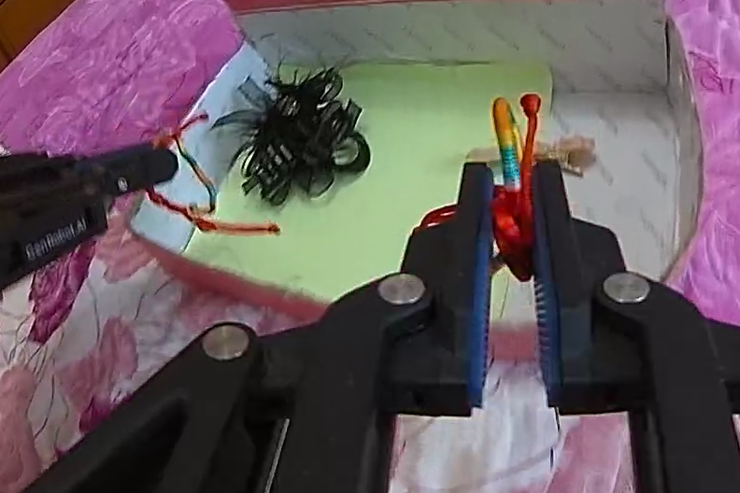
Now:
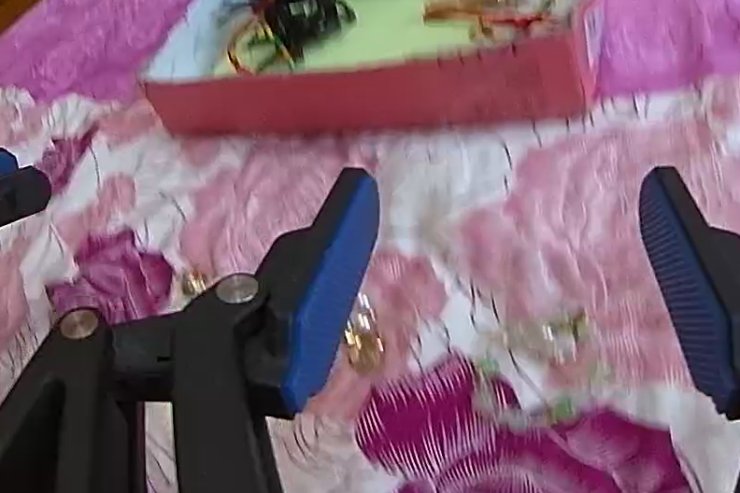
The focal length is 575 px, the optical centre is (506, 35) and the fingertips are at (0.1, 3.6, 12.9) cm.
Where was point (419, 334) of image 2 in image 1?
out of view
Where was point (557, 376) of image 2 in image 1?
out of view
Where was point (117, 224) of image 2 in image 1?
[119, 391]
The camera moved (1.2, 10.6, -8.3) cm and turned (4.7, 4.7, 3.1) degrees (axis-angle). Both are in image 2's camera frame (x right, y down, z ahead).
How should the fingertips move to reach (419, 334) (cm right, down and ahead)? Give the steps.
Same point in image 1: out of view, so can't triangulate
Depth ≈ 18.8 cm
Right of the camera ≈ -3.1 cm
Down from the camera ≈ 11.0 cm
From the fingertips = (right, down, depth) - fingertips = (-3.1, 11.0, 18.8) - (0.1, 3.6, 12.9) = (-3.2, 7.4, 5.9) cm
Would the fingertips close on that exact spot? no
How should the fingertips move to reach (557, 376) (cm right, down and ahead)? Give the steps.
Same point in image 1: out of view, so can't triangulate
Depth ≈ 16.4 cm
Right of the camera ≈ 1.7 cm
Down from the camera ≈ 11.2 cm
From the fingertips = (right, down, depth) - fingertips = (1.7, 11.2, 16.4) - (0.1, 3.6, 12.9) = (1.6, 7.6, 3.5) cm
Would the fingertips close on that exact spot? no
